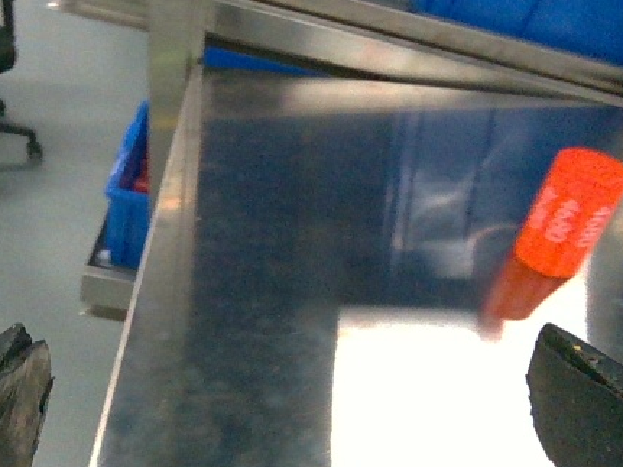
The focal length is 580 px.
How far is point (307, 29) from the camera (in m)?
0.680
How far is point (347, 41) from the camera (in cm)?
68.7
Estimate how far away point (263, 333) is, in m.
0.357
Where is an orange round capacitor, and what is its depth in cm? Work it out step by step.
Location: (587, 182)
Endpoints: (542, 272), (602, 153)
Size in pixels = sqrt((602 - 542)^2 + (272 - 153)^2) = 133 px
Physical size ≈ 9.2 cm
Depth = focal length * physical size / size in pixels = 580 * 9.2 / 133 = 40.1 cm
